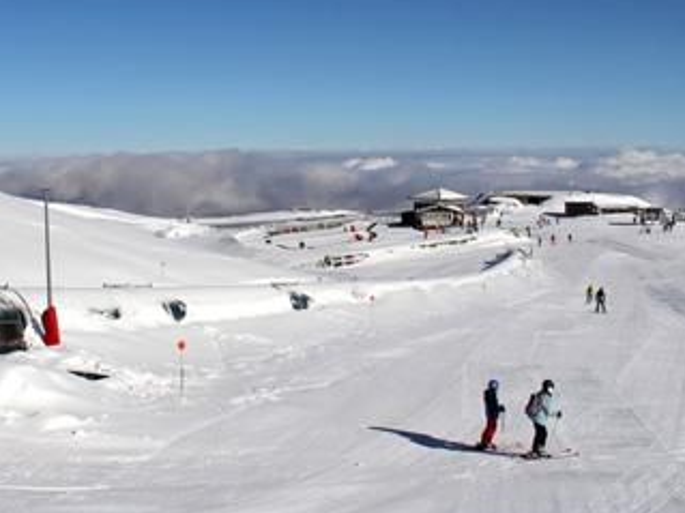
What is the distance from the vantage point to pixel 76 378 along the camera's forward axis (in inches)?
665

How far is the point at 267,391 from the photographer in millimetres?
19090

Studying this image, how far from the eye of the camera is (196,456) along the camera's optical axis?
13.6 metres

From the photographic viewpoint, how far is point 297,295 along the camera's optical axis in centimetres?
3170

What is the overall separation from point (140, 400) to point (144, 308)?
9386 mm

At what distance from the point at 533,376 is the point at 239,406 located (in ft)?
25.8

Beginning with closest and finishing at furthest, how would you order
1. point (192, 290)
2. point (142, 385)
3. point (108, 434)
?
point (108, 434), point (142, 385), point (192, 290)

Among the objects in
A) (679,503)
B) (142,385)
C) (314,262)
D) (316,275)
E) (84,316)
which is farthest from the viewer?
(314,262)

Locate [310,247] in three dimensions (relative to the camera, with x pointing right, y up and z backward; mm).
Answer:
(-2529, 659, -69787)

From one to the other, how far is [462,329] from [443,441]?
14788 mm

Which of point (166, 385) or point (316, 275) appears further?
point (316, 275)

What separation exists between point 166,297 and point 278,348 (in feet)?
15.1

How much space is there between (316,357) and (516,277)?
974 inches

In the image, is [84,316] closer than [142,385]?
No

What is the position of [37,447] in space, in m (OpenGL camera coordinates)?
(-4.60, -2.89, -13.43)

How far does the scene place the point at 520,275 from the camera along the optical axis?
157 ft

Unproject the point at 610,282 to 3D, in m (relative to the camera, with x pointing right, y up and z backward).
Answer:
(13.34, -1.27, -47.04)

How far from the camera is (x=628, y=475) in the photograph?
13.3 m

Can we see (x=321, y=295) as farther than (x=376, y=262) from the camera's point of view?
No

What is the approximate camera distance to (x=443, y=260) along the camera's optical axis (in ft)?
193

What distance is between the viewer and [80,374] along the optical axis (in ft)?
59.6

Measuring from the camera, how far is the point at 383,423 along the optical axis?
1636cm

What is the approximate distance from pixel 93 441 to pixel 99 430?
649 mm
